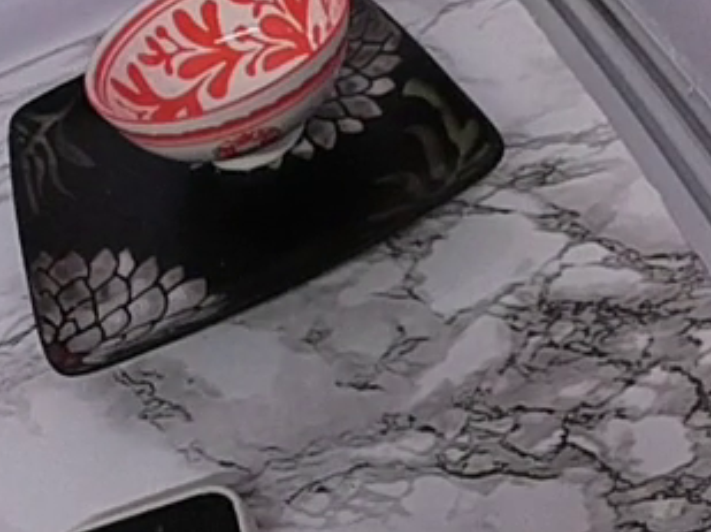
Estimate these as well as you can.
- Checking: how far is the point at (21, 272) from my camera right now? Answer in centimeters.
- 34.9 centimeters from the camera.
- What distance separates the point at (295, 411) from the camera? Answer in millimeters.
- It's 273 millimeters away.
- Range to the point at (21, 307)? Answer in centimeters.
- That's 33.5 centimeters.
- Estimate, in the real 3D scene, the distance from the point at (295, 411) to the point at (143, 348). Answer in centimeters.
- Roughly 6.6 centimeters in a straight line.
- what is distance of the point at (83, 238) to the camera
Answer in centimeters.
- I'd say 33.4 centimeters.
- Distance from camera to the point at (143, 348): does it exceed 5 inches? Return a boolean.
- True
